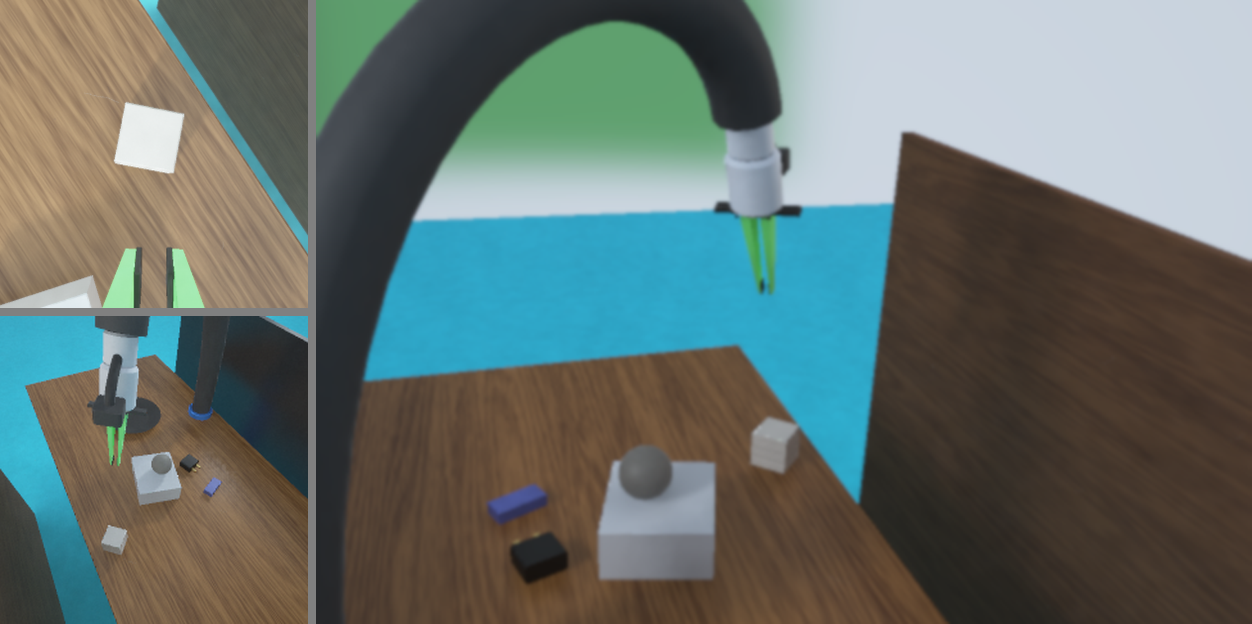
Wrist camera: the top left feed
| the spot at (16, 1) depth from viewpoint | 0.378 m |
| the spot at (291, 109) distance from viewpoint | 0.896 m |
| distance camera to the spot at (139, 124) | 0.332 m |
| camera range to the block at (149, 138) | 0.332 m |
| the spot at (239, 42)-the spot at (100, 83) closer to camera | The spot at (100, 83) |
| the spot at (19, 189) camera depth | 0.369 m |
| camera-to-spot at (165, 212) distance | 0.377 m |
| d(the block at (149, 138), the spot at (16, 1)) | 0.175 m |
